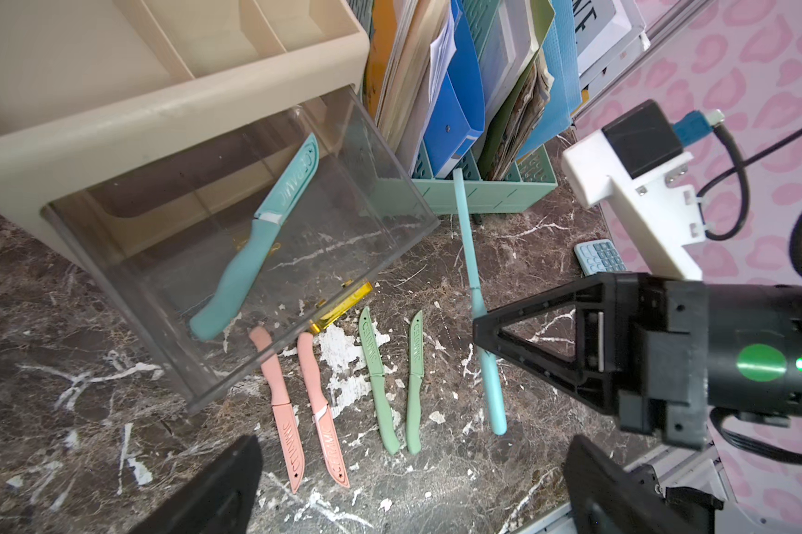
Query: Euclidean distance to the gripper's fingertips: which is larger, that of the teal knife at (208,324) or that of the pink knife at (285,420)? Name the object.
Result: pink knife
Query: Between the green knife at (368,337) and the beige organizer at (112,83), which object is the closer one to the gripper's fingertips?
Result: beige organizer
